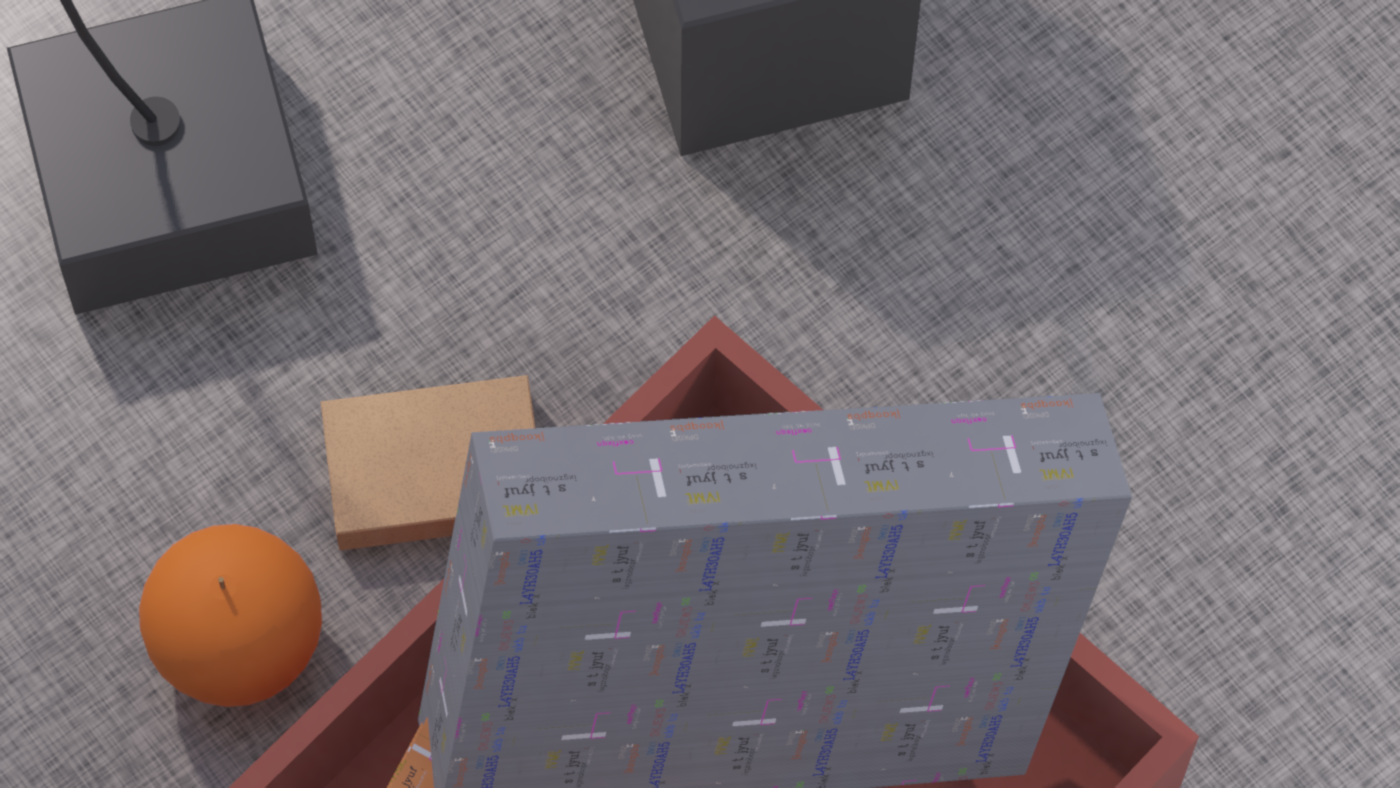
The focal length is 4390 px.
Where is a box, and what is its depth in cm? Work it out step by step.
Position in the image: (411, 456)
Opposite edges: (423, 388), (442, 536)
Span in the image = sqrt((442 - 423)**2 + (536 - 388)**2) = 149 px
True span ~ 7.2 cm
Distance = focal length * true span / span in the image = 4390 * 7.2 / 149 = 212.1 cm
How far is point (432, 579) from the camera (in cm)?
208.4
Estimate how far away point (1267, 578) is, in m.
2.087
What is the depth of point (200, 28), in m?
2.124
